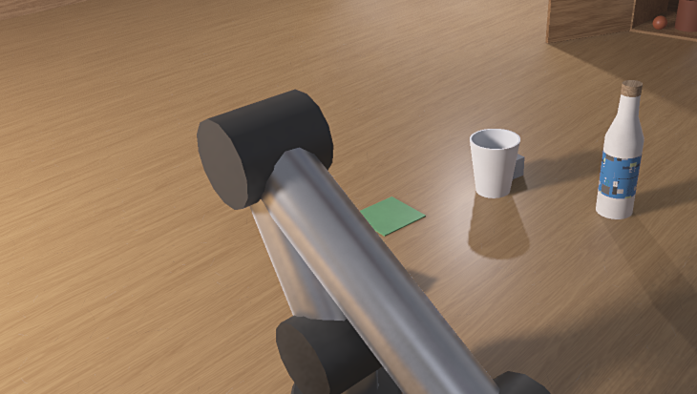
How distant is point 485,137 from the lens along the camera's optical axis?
123.9 centimetres

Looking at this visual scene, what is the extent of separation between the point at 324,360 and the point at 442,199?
600mm

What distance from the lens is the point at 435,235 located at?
113.1cm

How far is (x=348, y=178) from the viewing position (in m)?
1.331

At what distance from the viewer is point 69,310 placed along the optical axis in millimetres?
1026

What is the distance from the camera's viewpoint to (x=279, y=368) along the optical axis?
0.881 metres

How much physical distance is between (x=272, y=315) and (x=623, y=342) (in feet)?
1.587

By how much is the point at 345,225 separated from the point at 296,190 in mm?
61

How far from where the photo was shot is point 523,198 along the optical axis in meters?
1.213

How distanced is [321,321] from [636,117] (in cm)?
64.8

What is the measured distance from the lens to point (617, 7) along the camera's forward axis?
1.975 metres

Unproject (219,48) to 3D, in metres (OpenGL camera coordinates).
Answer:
(-0.417, 0.481, -2.181)

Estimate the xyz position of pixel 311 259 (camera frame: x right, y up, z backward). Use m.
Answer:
(-0.037, -0.062, -0.669)

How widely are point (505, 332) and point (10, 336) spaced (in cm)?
71.0

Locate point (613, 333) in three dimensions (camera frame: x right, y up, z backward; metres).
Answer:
(0.355, -0.183, -0.890)

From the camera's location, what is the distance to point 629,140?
106.1 centimetres

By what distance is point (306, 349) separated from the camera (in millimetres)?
705

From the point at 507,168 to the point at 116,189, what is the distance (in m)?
0.772
